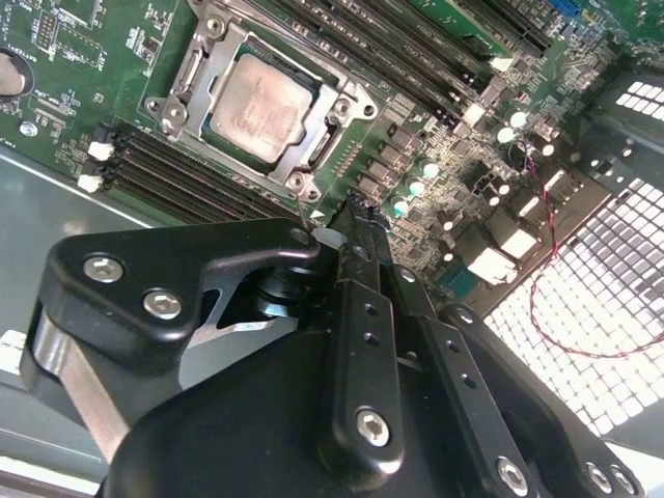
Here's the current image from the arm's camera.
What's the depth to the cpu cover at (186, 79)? Approx. 19.5 cm.
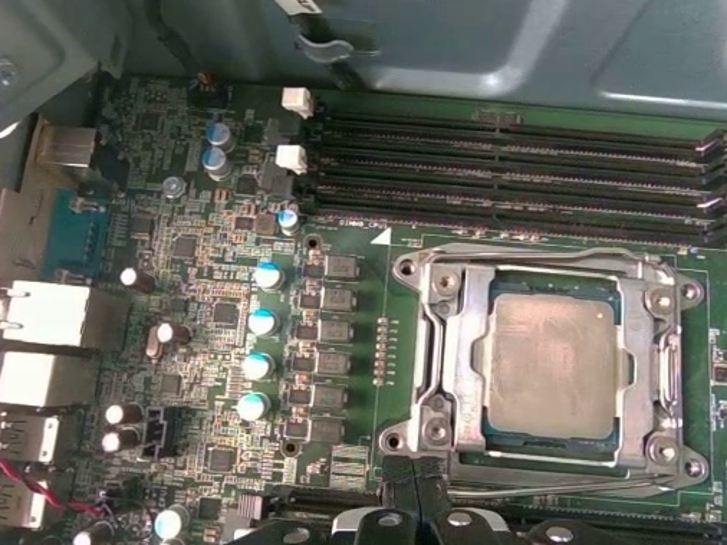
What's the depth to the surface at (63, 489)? Approx. 17.3 cm.
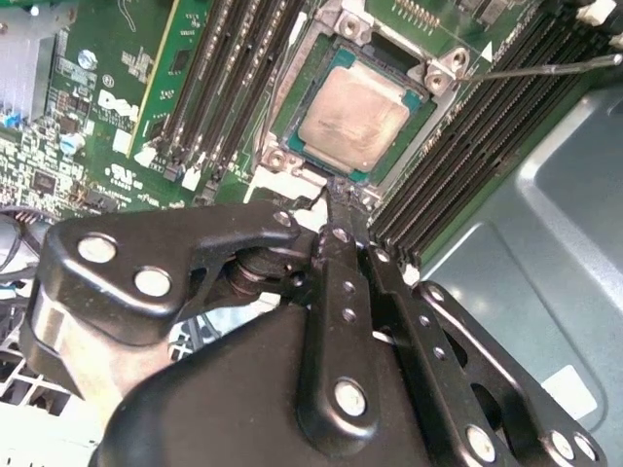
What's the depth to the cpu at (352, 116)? Approx. 18.1 cm.
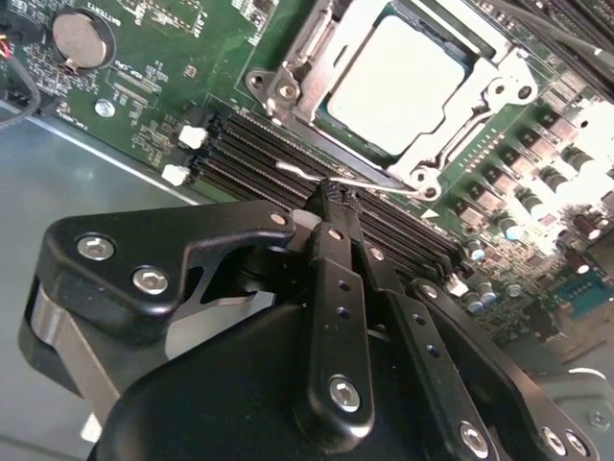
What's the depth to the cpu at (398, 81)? Approx. 14.6 cm.
